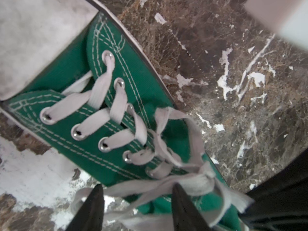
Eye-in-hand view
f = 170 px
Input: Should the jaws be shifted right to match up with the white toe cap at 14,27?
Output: No
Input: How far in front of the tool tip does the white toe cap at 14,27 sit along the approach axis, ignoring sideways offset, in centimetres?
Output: 2.6 cm
